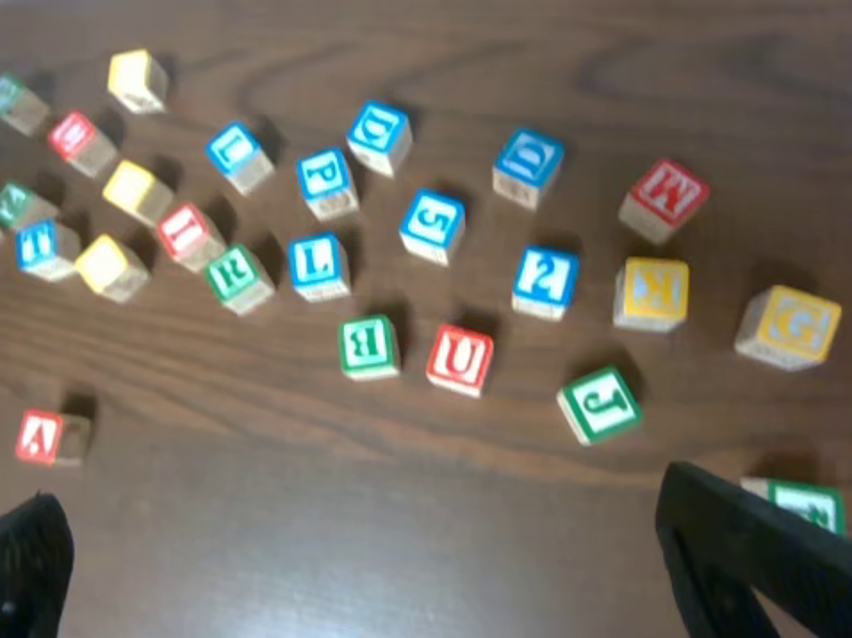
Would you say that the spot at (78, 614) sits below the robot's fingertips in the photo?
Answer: yes
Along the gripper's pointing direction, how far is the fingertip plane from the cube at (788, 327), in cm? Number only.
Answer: 18.6
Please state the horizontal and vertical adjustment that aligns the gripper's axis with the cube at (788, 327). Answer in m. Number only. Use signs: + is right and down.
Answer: [+0.218, +0.051]
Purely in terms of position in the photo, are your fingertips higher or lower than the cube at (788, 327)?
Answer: lower
